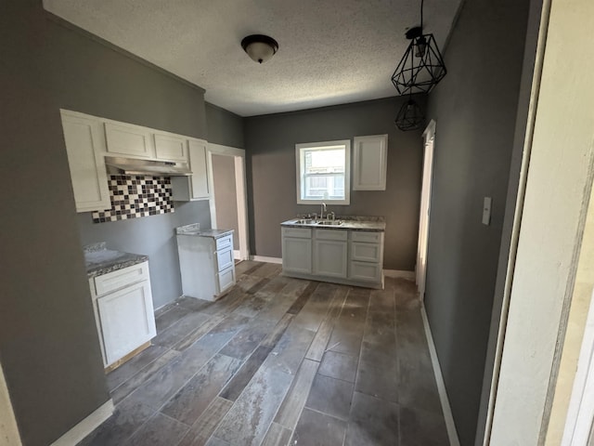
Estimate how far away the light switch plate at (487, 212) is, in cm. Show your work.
Endpoints: (488, 196), (485, 225)
Actual span ≈ 12.6 cm
Span in the image = √((488 − 485)² + (225 − 196)²) = 29 px
Focal length ≈ 240 px
Depth = focal length × actual span / span in the image = 240 × 12.6 / 29 = 104.3 cm
